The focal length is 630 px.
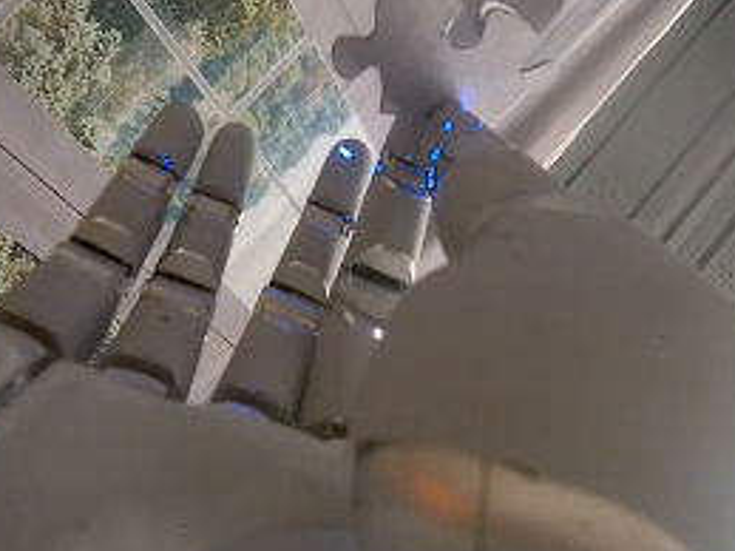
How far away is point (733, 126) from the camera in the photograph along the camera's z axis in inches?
65.71

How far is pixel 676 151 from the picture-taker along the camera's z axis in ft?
5.571

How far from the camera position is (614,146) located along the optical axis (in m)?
1.784

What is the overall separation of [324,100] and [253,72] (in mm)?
93

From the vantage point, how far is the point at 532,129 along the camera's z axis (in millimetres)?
883

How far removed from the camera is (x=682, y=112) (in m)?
1.752

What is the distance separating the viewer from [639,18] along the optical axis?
92.1 centimetres

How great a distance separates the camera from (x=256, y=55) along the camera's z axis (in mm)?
610

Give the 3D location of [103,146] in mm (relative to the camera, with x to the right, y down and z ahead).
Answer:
(-240, -109, 560)

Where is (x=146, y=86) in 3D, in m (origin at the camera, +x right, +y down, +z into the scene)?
(-0.201, -0.158, 0.559)

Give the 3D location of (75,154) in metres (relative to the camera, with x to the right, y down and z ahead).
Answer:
(-0.261, -0.100, 0.548)

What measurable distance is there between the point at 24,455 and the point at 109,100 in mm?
547

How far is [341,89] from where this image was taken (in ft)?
2.253

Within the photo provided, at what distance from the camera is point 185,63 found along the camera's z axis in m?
0.570
